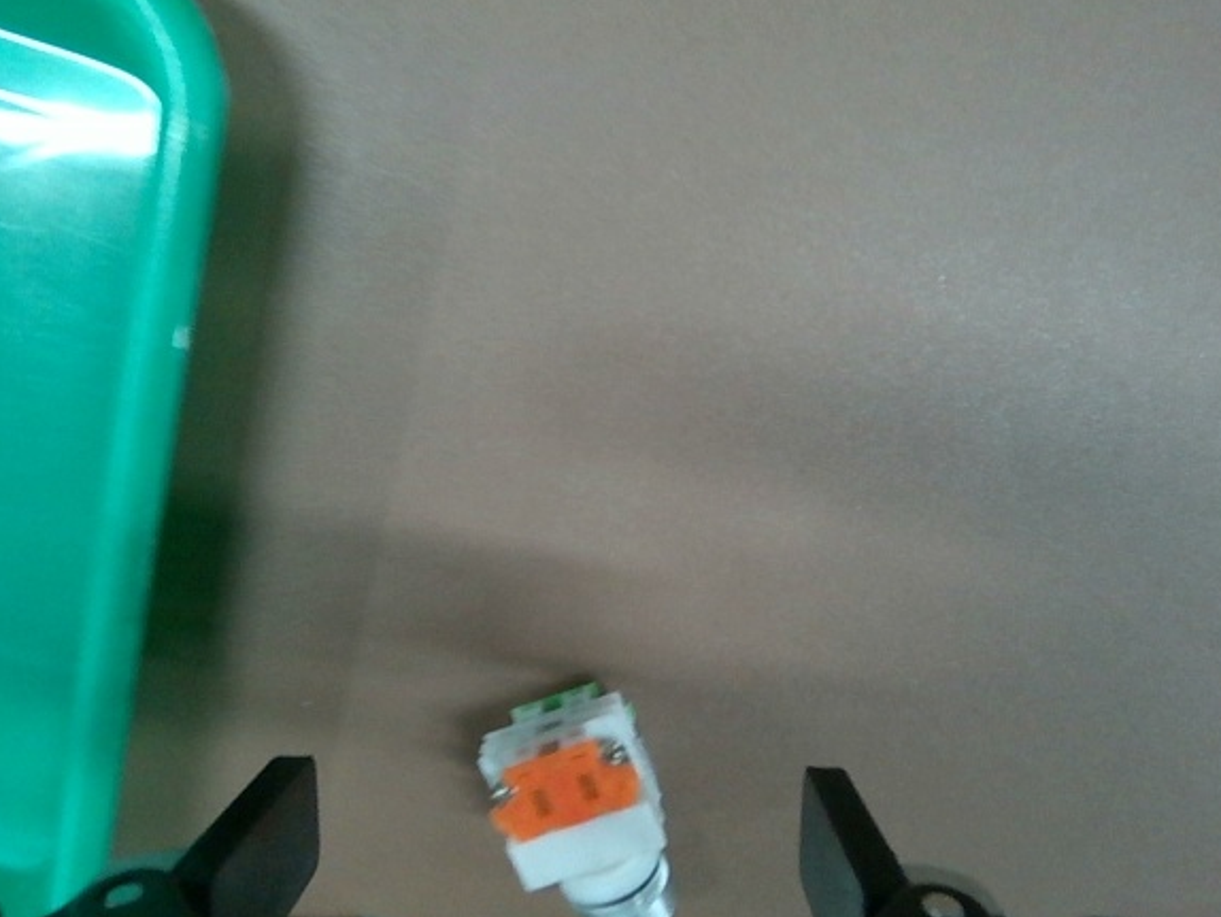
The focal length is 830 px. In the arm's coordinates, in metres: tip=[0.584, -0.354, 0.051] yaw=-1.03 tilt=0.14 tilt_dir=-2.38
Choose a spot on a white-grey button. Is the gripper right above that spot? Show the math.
White-grey button: at (573, 803)
Spot straight below the gripper: (565, 733)
Gap right in the image ≈ 0.001 m
Gap up in the image ≈ -0.014 m
Image right, in the arm's axes = (cos(yaw), sin(yaw)) = (cos(-1.03), sin(-1.03)) = (0.515, -0.857)
Image up, in the arm's axes = (-sin(yaw), cos(yaw)) = (0.857, 0.515)
Move = gap right × image right + gap up × image up = 0.001 × (0.515, -0.857) + (-0.014) × (0.857, 0.515) = (-0.011, -0.008) m
Target = tip + move = (0.584, -0.354) + (-0.011, -0.008) = (0.573, -0.362) m
Distance to move = √((-0.011)² + (-0.008)²) = 0.014 m
Lined up (within 0.02 m)? 0.014 < 0.02, so yes
